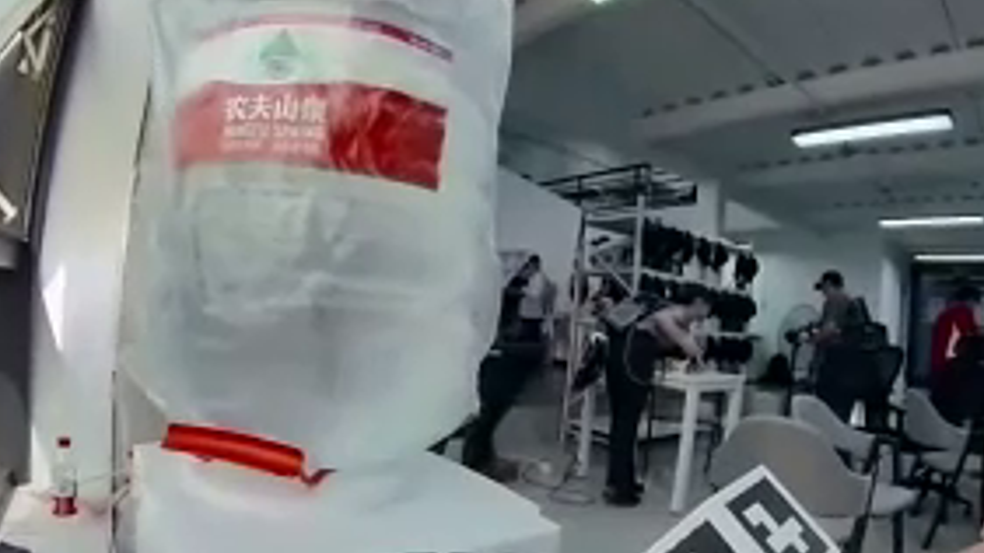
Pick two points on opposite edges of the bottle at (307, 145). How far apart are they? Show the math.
Actual span ≈ 24.5 cm
Edge pixels: (146, 131), (495, 162)
Span in pixels = √((495 − 146)² + (162 − 131)²) = 350 px
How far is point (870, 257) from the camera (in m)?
4.307
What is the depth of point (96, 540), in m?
1.054
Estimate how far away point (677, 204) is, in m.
4.522
